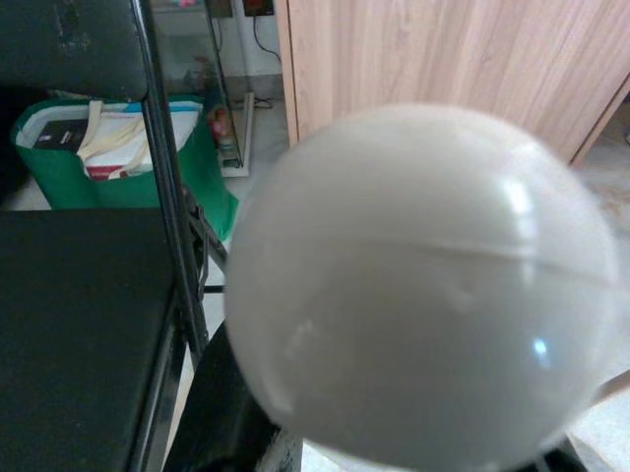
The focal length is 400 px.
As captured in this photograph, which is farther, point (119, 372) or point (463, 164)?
point (119, 372)

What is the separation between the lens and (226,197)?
0.98m

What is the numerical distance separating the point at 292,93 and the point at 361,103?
0.393 ft

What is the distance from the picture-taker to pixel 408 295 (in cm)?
6.8

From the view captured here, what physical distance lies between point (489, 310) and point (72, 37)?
1.140ft

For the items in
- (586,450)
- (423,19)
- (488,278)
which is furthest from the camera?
(586,450)

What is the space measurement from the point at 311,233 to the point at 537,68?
74.1 centimetres

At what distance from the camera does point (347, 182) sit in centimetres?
6.6

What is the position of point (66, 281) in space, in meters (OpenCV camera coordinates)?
(-0.269, 0.046, 0.424)

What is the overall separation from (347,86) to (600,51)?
407 millimetres

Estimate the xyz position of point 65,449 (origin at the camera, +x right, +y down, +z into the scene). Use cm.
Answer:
(-20.3, 16.9, 32.0)

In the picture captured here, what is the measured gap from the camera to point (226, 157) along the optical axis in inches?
41.65

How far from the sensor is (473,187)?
6.4 centimetres

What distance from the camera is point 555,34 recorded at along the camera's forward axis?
2.003ft

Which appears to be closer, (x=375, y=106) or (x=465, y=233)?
(x=465, y=233)

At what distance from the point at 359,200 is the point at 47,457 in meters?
0.38

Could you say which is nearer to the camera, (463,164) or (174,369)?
(463,164)

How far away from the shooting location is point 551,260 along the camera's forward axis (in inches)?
2.58

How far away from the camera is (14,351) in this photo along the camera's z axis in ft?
1.23

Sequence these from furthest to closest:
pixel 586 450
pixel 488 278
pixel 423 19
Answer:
pixel 586 450, pixel 423 19, pixel 488 278

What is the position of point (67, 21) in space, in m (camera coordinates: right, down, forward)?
(-0.181, -0.157, 0.286)

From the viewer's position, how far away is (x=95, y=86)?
0.31m

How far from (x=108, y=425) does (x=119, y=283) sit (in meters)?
0.14
